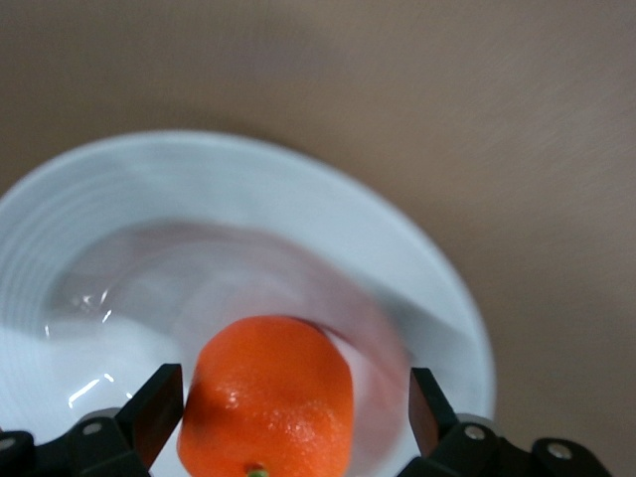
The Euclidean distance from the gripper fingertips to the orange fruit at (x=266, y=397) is 35 millimeters.
